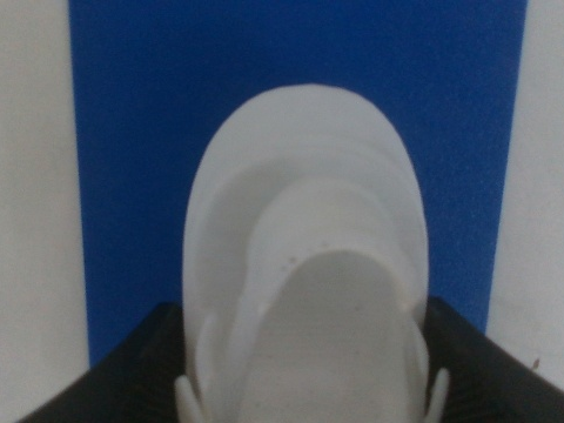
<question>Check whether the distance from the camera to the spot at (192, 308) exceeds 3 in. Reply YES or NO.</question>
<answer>YES</answer>
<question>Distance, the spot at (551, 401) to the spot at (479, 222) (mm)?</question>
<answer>65 mm</answer>
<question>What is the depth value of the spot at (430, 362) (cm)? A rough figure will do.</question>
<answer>11 cm</answer>
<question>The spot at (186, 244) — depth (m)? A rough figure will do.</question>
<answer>0.14 m</answer>
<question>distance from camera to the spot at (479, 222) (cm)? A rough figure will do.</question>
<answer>14 cm</answer>
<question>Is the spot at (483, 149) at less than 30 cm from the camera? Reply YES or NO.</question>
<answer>YES</answer>
